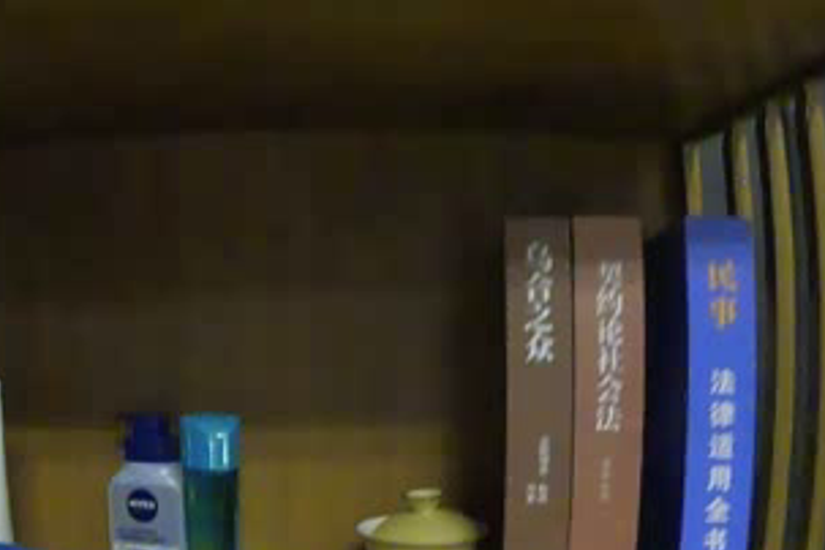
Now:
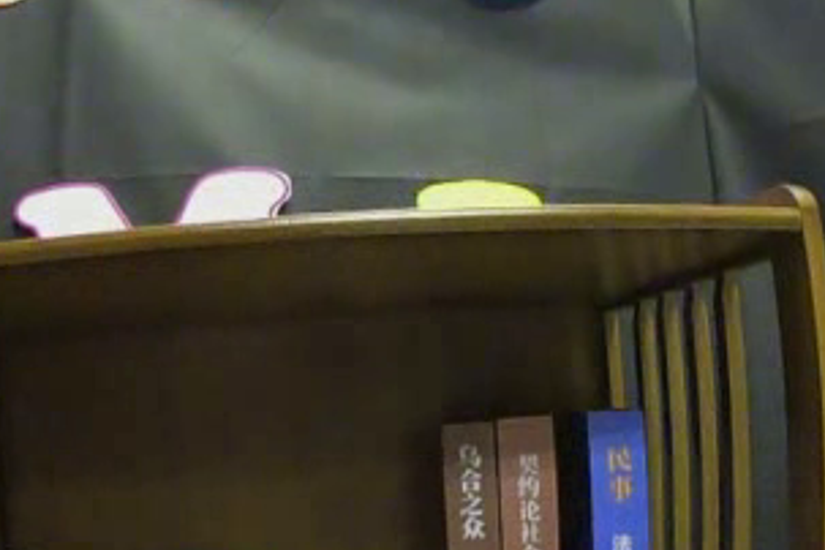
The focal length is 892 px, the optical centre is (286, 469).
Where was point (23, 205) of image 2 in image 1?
hidden
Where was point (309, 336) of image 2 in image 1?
[340, 148]
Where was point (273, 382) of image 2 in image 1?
[295, 198]
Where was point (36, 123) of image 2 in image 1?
out of view
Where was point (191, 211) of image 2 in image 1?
hidden
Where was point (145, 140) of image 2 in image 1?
out of view
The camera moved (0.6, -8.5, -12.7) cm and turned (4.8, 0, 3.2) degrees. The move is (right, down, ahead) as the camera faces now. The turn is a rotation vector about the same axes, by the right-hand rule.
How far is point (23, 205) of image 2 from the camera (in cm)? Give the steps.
Same point in image 1: hidden, so can't triangulate
Depth by eye ≈ 110.6 cm
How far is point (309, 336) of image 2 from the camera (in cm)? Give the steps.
Same point in image 1: (340, 148)
Lens distortion: too large to triangulate
Depth by eye ≈ 74.5 cm
